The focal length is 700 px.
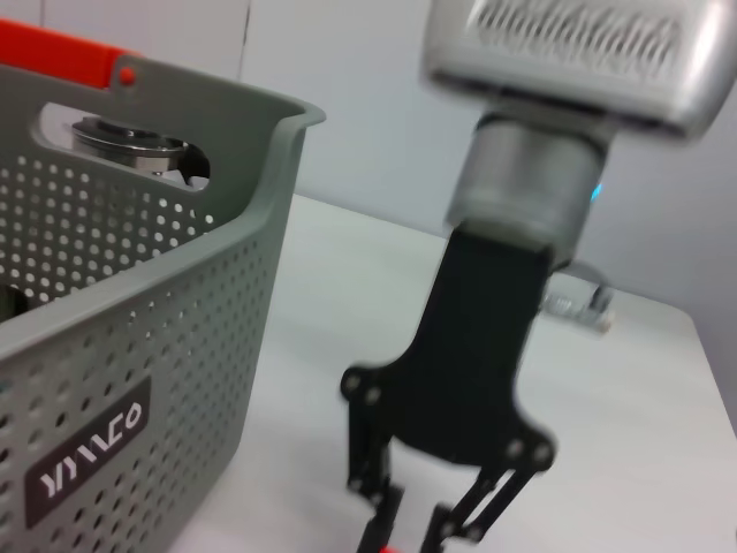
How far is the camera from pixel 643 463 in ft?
1.58

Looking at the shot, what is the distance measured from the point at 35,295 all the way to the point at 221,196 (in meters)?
0.14

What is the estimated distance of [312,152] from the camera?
0.90 metres

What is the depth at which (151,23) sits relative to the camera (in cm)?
90.6

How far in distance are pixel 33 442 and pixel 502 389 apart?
16.6 cm

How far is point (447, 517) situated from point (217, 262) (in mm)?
147

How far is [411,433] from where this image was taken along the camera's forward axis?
28.3 cm

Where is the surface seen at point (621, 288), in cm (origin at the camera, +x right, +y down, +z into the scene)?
(31.0, 0.9, 84.1)

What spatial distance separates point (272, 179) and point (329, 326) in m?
0.29

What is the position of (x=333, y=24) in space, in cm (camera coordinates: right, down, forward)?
(-3.3, -30.8, 84.7)

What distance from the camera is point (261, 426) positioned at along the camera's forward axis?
1.376 ft

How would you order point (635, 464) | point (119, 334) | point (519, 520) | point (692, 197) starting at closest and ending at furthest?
point (119, 334)
point (519, 520)
point (635, 464)
point (692, 197)

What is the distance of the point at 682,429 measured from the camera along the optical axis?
0.54 m

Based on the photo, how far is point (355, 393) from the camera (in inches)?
11.47

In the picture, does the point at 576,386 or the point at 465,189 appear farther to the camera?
the point at 576,386

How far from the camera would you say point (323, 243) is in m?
0.75

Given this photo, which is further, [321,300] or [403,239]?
[403,239]

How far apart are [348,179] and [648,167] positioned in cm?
35.4

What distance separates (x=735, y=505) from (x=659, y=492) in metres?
0.05

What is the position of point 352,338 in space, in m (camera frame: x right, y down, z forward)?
(-0.006, 0.046, 0.556)

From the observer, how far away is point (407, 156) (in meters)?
0.86

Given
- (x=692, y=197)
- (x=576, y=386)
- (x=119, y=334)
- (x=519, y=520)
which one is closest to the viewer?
(x=119, y=334)
